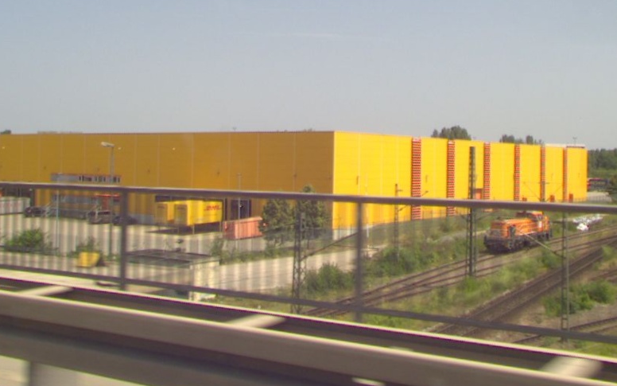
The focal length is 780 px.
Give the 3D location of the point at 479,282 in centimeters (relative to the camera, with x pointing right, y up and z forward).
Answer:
(1387, -689, 6401)

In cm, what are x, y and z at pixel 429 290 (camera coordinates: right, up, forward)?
(974, -742, 6322)

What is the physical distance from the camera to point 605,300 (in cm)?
5931

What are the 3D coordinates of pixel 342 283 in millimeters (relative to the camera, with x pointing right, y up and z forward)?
(2710, -6858, 62787)

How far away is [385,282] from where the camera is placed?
6623 cm

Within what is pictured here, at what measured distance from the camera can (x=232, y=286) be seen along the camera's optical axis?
205ft

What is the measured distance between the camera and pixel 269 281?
66.0 meters

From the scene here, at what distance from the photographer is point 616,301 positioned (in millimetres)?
59734

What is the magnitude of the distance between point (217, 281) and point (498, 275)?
77.7 feet

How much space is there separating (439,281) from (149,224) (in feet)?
205

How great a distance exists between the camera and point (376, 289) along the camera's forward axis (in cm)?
6250

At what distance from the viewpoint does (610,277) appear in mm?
72857

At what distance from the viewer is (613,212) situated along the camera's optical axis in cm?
517

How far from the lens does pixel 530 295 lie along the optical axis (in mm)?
62612

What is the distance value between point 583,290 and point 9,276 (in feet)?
191
